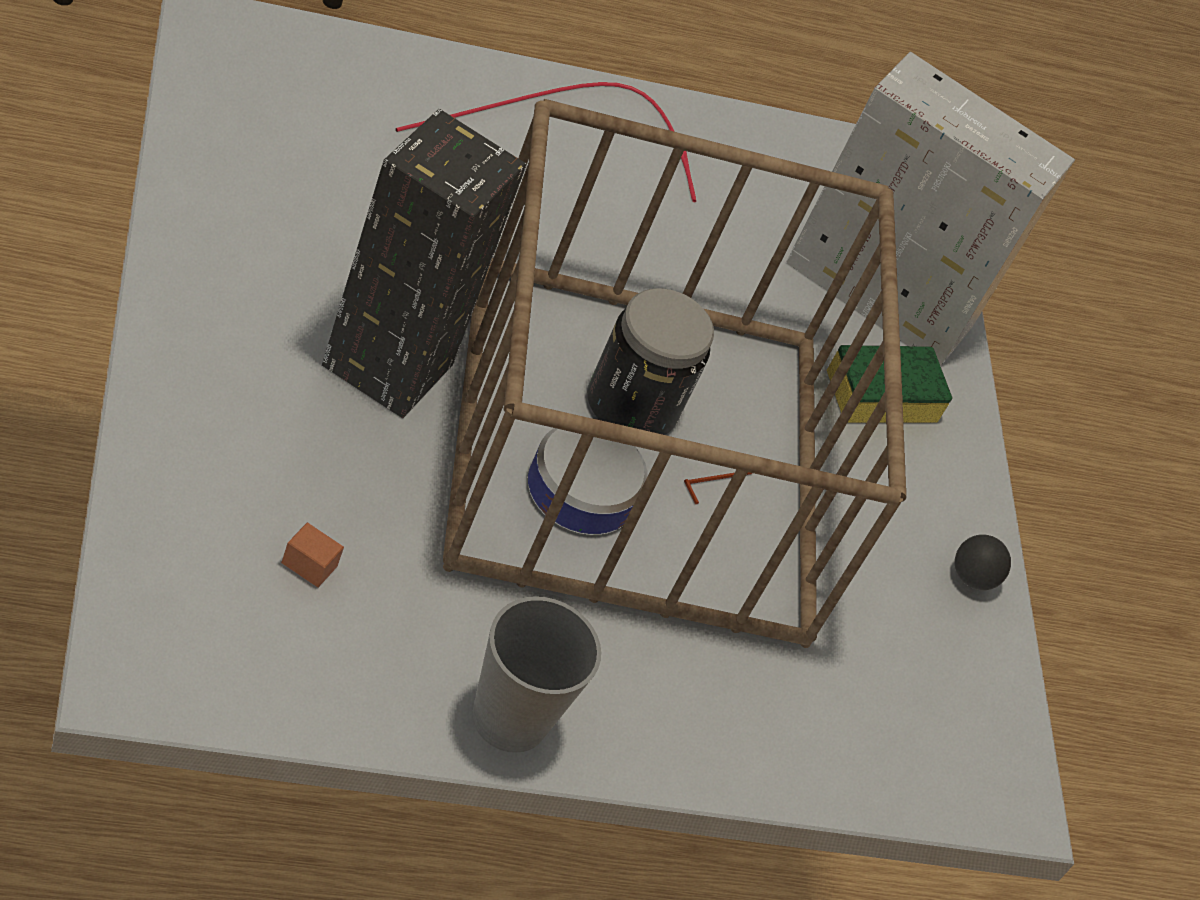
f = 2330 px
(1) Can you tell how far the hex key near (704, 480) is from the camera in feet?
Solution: Roughly 5.8 feet.
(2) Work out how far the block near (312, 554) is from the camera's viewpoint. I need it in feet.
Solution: The camera is 5.3 feet from the block near (312, 554).
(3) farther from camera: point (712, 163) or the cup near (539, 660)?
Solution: Point (712, 163) is further.
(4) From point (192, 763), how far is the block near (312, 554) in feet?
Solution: That's roughly 0.6 feet.
